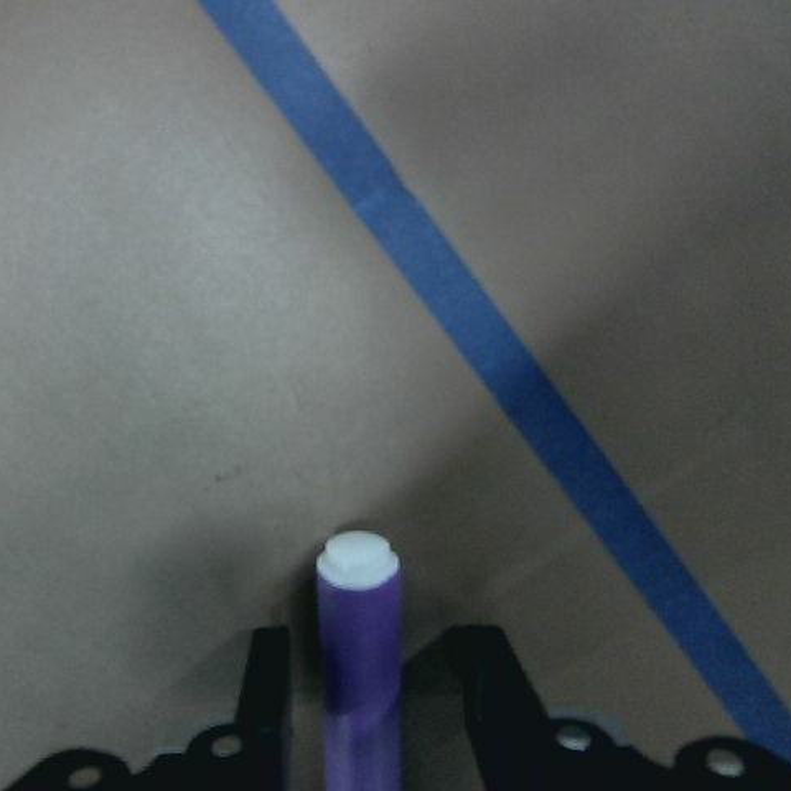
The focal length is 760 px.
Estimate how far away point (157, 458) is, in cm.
15.0
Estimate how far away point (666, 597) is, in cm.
15.2
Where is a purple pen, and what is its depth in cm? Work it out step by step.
Location: (358, 567)
Edge pixels: (325, 662), (399, 659)
Apparent size = sqrt((399 - 325)^2 + (662 - 659)^2) = 74 px
True size: about 1.4 cm
Distance from the camera = focal length * true size / apparent size = 760 * 1.4 / 74 = 14.4 cm
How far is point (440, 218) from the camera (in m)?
0.14
